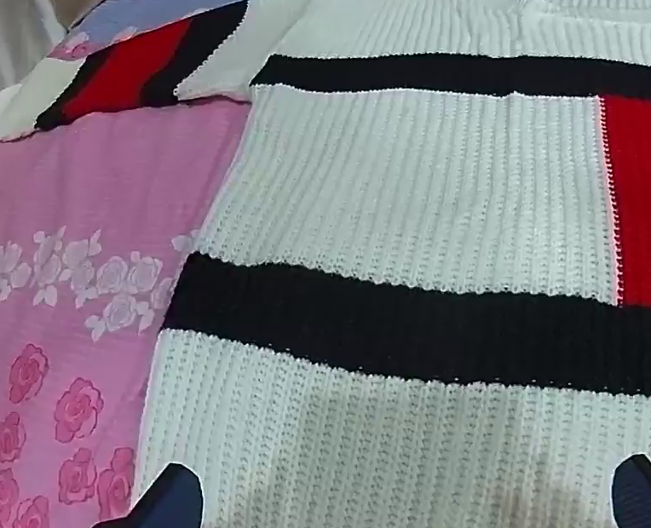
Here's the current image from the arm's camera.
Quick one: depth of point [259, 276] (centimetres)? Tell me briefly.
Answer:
Looking through the camera, point [259, 276] is about 27.9cm away.
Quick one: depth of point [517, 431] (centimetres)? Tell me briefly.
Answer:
Looking through the camera, point [517, 431] is about 20.2cm away.
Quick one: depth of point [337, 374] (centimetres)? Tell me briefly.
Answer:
Looking through the camera, point [337, 374] is about 23.8cm away.
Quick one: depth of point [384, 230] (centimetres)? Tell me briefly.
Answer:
Looking through the camera, point [384, 230] is about 27.7cm away.
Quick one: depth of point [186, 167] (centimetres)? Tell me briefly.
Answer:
Looking through the camera, point [186, 167] is about 34.8cm away.
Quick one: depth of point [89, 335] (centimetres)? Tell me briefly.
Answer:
Looking through the camera, point [89, 335] is about 28.7cm away.
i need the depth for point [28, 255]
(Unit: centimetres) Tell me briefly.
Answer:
Seen from the camera, point [28, 255] lies at a depth of 34.4cm.
